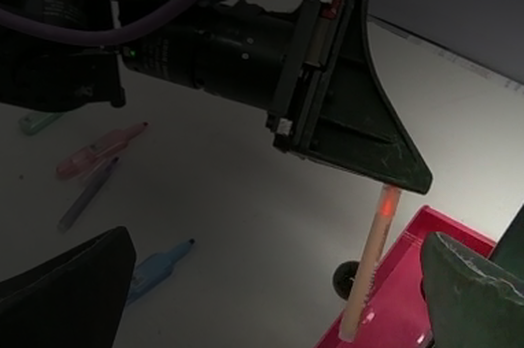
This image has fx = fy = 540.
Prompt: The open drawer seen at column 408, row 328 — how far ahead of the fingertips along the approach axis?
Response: Roughly 8.8 cm.

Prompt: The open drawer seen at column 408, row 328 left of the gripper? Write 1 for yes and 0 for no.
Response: 0

